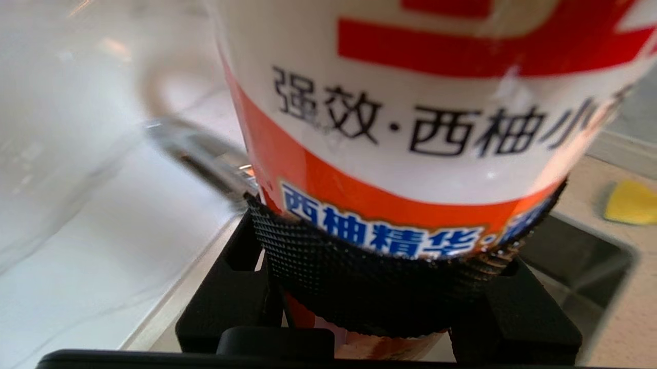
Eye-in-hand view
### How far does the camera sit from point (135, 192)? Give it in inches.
It's about 17.3 inches away.

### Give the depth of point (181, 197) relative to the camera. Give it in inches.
Depth: 19.4 inches.

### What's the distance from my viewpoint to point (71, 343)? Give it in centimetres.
Roughly 46.6 centimetres.

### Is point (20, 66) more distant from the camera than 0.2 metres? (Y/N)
Y.

